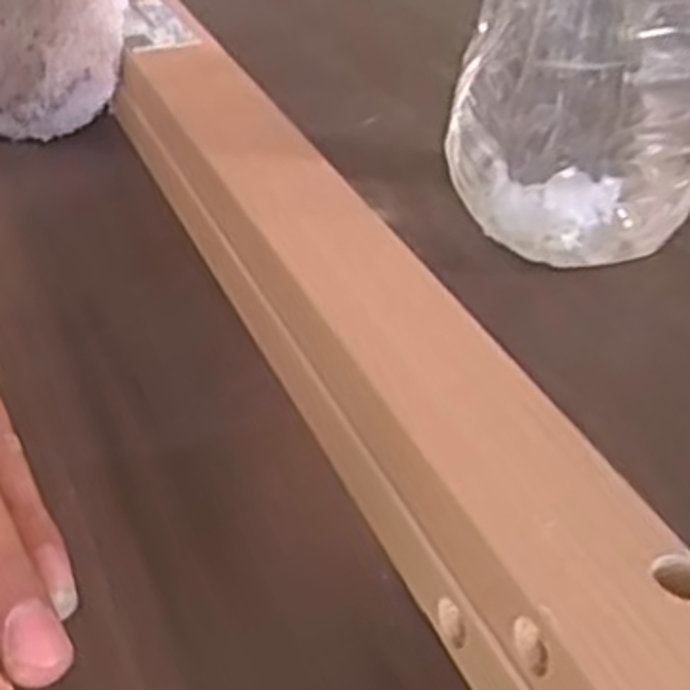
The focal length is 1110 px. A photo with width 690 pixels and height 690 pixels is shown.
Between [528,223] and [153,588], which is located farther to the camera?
[528,223]

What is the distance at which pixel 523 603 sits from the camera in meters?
0.237

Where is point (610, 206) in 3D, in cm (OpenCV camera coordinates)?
(9.0, -4.8, 40.2)

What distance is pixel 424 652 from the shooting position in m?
0.268

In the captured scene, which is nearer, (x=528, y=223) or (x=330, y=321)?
(x=330, y=321)

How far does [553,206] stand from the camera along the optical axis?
39.3 centimetres

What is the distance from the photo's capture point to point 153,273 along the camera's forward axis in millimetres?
391

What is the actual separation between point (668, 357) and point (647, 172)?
6.3 cm

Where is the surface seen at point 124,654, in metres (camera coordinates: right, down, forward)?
(-0.051, 0.072, 0.256)

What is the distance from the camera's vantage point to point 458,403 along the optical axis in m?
0.282

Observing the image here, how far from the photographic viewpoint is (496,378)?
295mm

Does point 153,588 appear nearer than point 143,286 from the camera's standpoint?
Yes

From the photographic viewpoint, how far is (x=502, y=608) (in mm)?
244

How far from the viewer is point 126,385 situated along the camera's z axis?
0.337m

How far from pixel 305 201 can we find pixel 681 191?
0.124 m

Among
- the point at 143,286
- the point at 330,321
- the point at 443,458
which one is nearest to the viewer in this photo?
the point at 443,458

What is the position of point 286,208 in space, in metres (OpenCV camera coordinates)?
(-0.019, -0.044, 0.354)

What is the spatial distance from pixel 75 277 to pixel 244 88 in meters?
0.105

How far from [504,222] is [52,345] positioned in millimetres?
170

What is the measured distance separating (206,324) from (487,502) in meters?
0.145

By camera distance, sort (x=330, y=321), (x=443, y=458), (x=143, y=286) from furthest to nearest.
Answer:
(x=143, y=286), (x=330, y=321), (x=443, y=458)

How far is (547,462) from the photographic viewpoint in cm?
26.8

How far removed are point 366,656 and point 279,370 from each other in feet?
0.336
